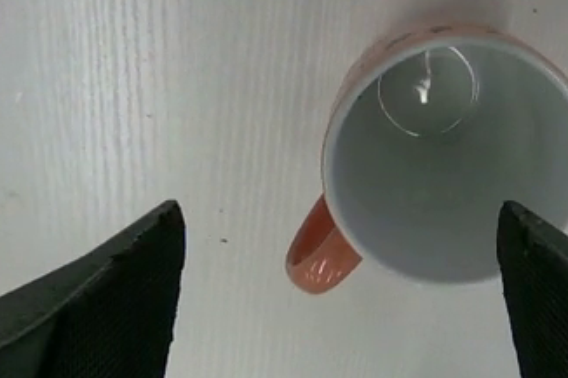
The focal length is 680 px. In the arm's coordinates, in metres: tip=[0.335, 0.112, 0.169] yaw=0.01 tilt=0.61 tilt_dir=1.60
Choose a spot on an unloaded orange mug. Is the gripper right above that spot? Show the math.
Unloaded orange mug: at (457, 121)
Going straight down, the gripper lands at: (342, 140)
Gap right in the picture ~ 0.049 m
Gap up in the picture ~ -0.018 m, after correcting for the viewing angle (in raw pixels, the point is above the landing spot)
Picture right, in the arm's axes = (cos(yaw), sin(yaw)) = (cos(0.01), sin(0.01)) = (1.000, 0.010)
Picture up, in the arm's axes = (-sin(yaw), cos(yaw)) = (-0.010, 1.000)
Move = gap right * picture right + gap up * picture up = 0.049 * (1.000, 0.010) + (-0.018) * (-0.010, 1.000) = (0.049, -0.018) m
Goal = tip + move = (0.335, 0.112) + (0.049, -0.018) = (0.384, 0.094) m
Length of the move = sqrt(0.049**2 + (-0.018)**2) = 0.052 m
Lined up (within 0.02 m)? 0.052 >= 0.02, so no
